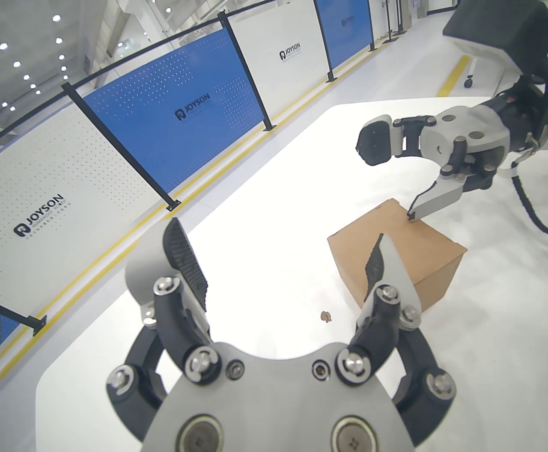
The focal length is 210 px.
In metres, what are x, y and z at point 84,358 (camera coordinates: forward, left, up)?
(0.323, 0.333, -0.227)

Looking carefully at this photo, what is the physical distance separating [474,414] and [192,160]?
2.25 metres

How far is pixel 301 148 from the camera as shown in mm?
525

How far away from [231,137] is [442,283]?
7.754ft

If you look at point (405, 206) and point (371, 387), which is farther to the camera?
point (405, 206)

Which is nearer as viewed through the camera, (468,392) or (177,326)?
(177,326)

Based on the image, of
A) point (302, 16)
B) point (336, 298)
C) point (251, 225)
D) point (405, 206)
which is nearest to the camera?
point (336, 298)

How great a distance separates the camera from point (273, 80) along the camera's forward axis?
235.8 centimetres

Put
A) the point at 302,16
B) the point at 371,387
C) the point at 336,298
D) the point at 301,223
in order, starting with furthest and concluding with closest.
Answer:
1. the point at 302,16
2. the point at 301,223
3. the point at 336,298
4. the point at 371,387

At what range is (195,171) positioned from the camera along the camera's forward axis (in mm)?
2058

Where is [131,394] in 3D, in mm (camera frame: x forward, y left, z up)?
(60, 47, -53)

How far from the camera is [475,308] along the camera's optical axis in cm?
18.7

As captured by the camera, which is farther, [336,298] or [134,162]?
[134,162]

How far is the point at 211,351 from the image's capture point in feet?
0.20

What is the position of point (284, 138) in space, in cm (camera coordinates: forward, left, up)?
(214.9, -7.2, 91.8)

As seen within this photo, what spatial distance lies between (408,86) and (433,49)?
3.968 ft

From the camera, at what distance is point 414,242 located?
0.524ft

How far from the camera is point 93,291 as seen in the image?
1595mm

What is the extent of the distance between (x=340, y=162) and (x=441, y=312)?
1.036 ft

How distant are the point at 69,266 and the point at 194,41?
219.3 centimetres

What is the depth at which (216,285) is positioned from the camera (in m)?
0.33

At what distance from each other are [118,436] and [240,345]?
186 mm

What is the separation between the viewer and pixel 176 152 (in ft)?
6.11
